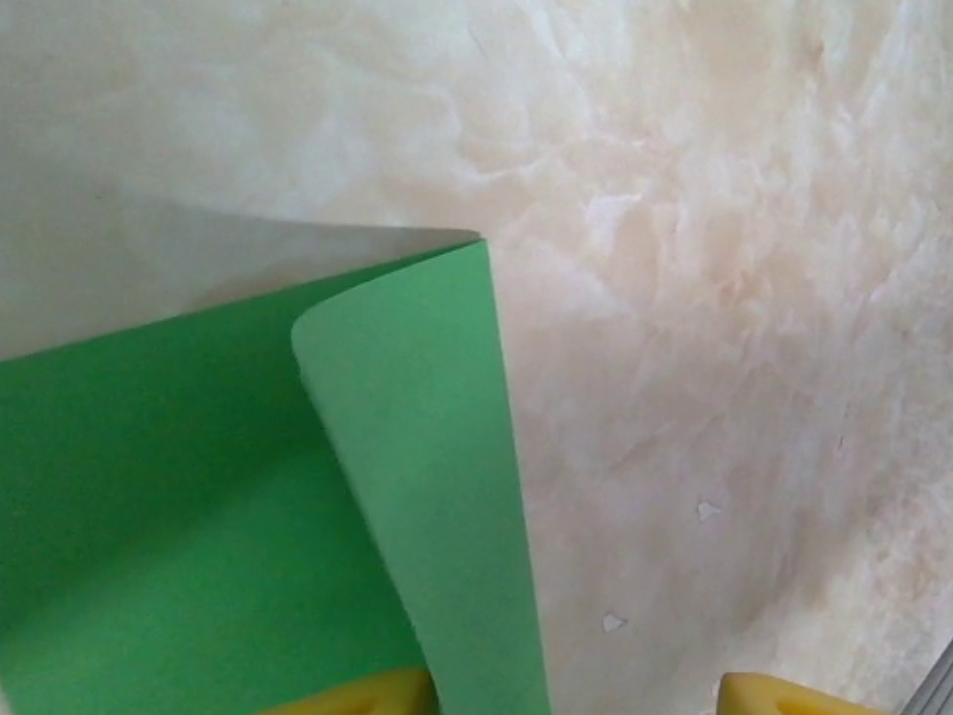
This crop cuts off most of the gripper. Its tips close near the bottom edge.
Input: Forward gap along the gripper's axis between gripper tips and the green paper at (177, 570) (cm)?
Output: 2.4
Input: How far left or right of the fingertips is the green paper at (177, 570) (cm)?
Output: 6.0 left
